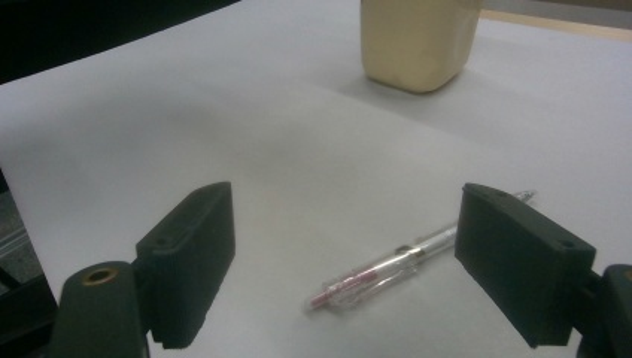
What's the z-distance of the pen seen at [388, 272] from the camera? I need it in centimeters.
16.5
How big is the depth gap between the spot at pixel [318, 42] and the cup seen at [418, 45]? I need it in centimeters.
14.4
For this image, determine the depth of the spot at pixel [553, 214]. I need it in centimeters.
18.7
From the camera, how far is the spot at pixel [17, 190]? I need it in centimeters.
24.9
Identify the one closer to the camera: the spot at pixel [169, 154] or the spot at pixel [46, 293].
spot at pixel [46, 293]
how far is the pen seen at [388, 272] from the spot at pixel [17, 190] in real life
I need it in centimeters.
28.4
Looking at this photo, what's the depth of the spot at pixel [482, 87]? I need it in centimeters.
29.4
Now find how far the spot at pixel [169, 154] is from the cup seen at [418, 45]. I need it in centimeters.
22.0
